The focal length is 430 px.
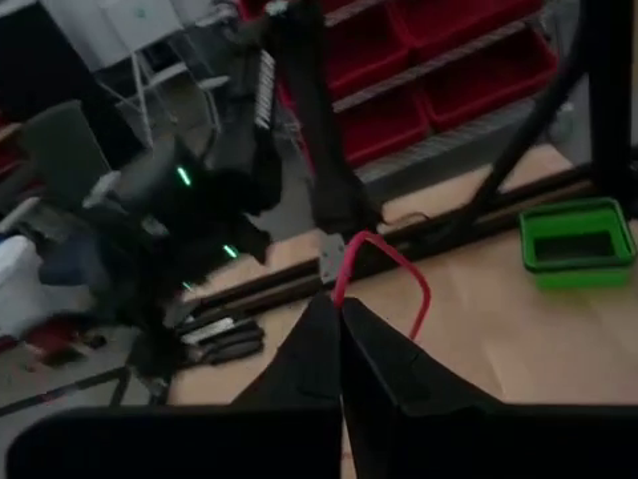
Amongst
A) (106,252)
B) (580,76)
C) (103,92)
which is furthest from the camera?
(103,92)

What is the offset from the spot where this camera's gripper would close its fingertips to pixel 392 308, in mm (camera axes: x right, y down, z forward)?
(100, 79, 518)

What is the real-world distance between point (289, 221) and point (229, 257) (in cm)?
199.6

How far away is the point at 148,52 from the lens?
440.6 cm

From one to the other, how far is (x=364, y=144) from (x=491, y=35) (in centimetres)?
66.9

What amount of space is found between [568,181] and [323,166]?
37.4 centimetres

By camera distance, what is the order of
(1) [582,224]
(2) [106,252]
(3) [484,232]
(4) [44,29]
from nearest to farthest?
1. (2) [106,252]
2. (1) [582,224]
3. (3) [484,232]
4. (4) [44,29]

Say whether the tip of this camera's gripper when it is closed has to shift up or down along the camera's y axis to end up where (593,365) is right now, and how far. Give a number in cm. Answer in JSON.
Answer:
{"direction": "down", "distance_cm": 11.2}

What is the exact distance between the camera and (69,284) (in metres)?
1.954

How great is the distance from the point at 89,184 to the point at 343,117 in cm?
121.6

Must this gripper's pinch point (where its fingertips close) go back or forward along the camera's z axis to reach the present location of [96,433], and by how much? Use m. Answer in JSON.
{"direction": "back", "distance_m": 0.075}

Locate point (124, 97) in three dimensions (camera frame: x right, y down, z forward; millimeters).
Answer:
(-2118, -1538, 4589)

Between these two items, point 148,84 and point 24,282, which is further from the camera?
point 148,84

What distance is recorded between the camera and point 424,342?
0.561 metres

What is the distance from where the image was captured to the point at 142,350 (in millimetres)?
394

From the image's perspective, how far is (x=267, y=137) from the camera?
467mm

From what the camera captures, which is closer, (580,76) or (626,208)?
(580,76)

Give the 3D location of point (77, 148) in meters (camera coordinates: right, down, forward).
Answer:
(-1.094, -0.413, 1.904)

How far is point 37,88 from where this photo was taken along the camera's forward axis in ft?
12.604

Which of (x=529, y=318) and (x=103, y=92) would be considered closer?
(x=529, y=318)

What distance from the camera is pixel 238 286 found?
783mm

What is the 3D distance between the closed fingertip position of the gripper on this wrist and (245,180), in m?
0.319

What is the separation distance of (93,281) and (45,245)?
233.7 cm

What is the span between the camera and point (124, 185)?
0.362 meters

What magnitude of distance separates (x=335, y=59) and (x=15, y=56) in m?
3.473

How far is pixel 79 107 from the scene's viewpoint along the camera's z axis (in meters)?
1.837

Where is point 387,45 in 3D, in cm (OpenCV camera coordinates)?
(28.9, -82.2, 183.7)
